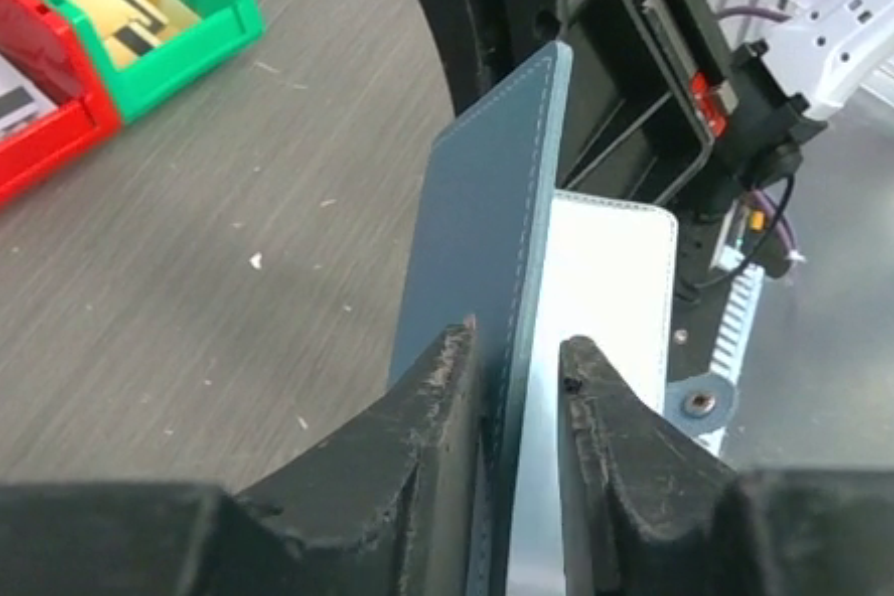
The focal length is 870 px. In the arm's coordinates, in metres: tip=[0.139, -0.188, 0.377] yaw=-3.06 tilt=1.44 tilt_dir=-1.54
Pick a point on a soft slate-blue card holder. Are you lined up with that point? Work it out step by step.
Soft slate-blue card holder: at (482, 224)
Where the gripper would land, going straight down: (512, 343)
Offset right in the image ≈ -0.004 m
Offset up in the image ≈ 0.028 m
Image right, in the arm's axes = (cos(yaw), sin(yaw)) = (cos(-3.06), sin(-3.06)) = (-0.997, -0.082)
Image up, in the arm's axes = (-sin(yaw), cos(yaw)) = (0.082, -0.997)
Move = offset right * image right + offset up * image up = -0.004 * (-0.997, -0.082) + 0.028 * (0.082, -0.997) = (0.006, -0.028) m
New position = tip + move = (0.139, -0.188) + (0.006, -0.028) = (0.145, -0.216) m
Distance to move = sqrt(0.006^2 + (-0.028)^2) = 0.029 m
Lined up (within 0.02 m)? 0.029 >= 0.02, so no
